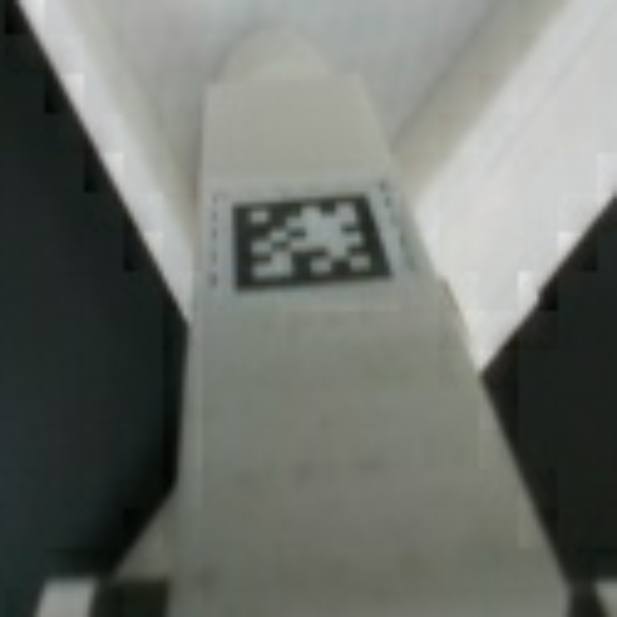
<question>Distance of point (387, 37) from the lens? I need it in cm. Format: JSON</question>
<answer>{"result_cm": 18.5}</answer>
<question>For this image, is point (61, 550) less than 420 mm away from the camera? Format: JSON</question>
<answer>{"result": true}</answer>
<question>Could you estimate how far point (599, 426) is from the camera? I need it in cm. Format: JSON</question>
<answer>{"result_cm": 21.8}</answer>
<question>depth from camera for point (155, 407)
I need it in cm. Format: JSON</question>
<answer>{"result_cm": 20.1}</answer>
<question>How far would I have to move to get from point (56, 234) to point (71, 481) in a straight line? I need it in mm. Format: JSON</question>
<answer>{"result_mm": 38}</answer>
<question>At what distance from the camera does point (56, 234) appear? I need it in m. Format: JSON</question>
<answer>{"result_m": 0.188}</answer>
